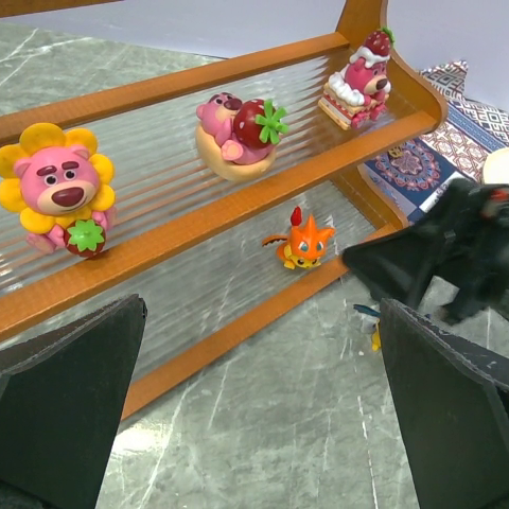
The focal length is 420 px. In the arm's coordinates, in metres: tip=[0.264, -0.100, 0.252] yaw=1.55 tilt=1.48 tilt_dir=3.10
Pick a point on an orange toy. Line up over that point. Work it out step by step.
Orange toy: at (303, 246)
Spot straight below the gripper: (197, 435)
Error right in the picture ≈ 0.070 m
Error up in the picture ≈ 0.150 m
Picture right, in the arm's axes = (cos(yaw), sin(yaw)) = (cos(1.55), sin(1.55)) = (0.021, 1.000)
Picture up, in the arm's axes = (-sin(yaw), cos(yaw)) = (-1.000, 0.021)
Move = error right × picture right + error up × picture up = 0.070 × (0.021, 1.000) + 0.150 × (-1.000, 0.021) = (-0.149, 0.073) m
Goal = tip + move = (0.264, -0.100) + (-0.149, 0.073) = (0.115, -0.027) m
Distance to move = √((-0.149)² + 0.073²) = 0.166 m
Lined up before the move (within 0.02 m)? 0.166 ≥ 0.02, so no
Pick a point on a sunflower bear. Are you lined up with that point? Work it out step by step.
Sunflower bear: at (56, 175)
Spot straight below the gripper: (197, 435)
Error right in the picture ≈ -0.098 m
Error up in the picture ≈ 0.077 m
Picture right, in the arm's axes = (cos(yaw), sin(yaw)) = (cos(1.55), sin(1.55)) = (0.021, 1.000)
Picture up, in the arm's axes = (-sin(yaw), cos(yaw)) = (-1.000, 0.021)
Move = error right × picture right + error up × picture up = -0.098 × (0.021, 1.000) + 0.077 × (-1.000, 0.021) = (-0.079, -0.096) m
Goal = tip + move = (0.264, -0.100) + (-0.079, -0.096) = (0.185, -0.196) m
Distance to move = √((-0.079)² + (-0.096)²) = 0.124 m
Lined up (within 0.02 m)? 0.124 ≥ 0.02, so no
